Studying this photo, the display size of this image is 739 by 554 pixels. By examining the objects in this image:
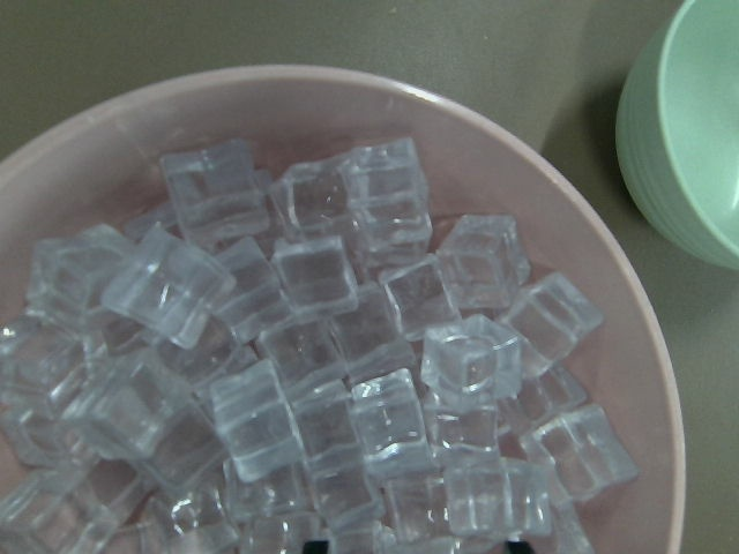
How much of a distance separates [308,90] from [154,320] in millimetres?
72

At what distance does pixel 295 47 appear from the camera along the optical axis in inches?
9.08

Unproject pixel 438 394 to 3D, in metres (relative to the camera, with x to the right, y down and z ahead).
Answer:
(0.021, 0.037, 0.167)

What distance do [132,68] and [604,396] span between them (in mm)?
213

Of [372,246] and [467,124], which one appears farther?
[372,246]

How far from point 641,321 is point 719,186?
17.6 cm

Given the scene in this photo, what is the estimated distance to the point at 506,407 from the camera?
0.17 meters

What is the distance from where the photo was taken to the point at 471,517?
163 mm

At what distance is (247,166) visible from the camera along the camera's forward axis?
0.499ft

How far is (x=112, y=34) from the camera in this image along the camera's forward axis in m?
0.21

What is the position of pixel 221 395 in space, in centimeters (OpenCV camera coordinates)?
(-4.3, 3.5, 15.4)

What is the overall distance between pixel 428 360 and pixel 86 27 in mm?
185

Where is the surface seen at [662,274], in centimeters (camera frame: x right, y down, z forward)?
(14.8, 0.0, 27.2)

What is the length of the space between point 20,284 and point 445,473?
13.3cm

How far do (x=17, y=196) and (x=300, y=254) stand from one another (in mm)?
72

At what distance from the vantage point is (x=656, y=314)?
0.27 metres

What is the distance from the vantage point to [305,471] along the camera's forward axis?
164mm

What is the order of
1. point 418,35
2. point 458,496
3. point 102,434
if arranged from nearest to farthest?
point 102,434, point 458,496, point 418,35

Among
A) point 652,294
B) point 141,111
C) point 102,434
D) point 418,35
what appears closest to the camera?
point 141,111

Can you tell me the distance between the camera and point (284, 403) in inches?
6.21

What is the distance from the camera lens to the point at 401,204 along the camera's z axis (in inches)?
6.17

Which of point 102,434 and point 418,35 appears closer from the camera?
point 102,434
